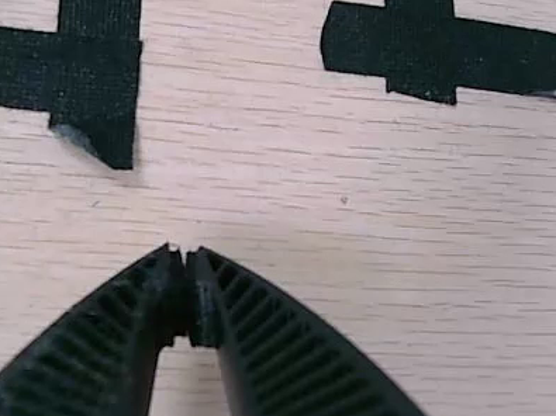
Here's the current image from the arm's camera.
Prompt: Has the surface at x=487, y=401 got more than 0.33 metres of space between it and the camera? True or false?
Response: false

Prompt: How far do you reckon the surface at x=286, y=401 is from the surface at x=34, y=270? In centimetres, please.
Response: 6.8 centimetres

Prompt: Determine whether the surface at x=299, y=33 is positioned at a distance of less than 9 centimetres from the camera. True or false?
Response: false

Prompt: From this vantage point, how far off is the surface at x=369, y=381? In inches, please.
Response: 3.7 inches

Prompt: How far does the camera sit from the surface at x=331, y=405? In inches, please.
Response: 3.6 inches

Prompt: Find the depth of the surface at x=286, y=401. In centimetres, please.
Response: 9.3 centimetres

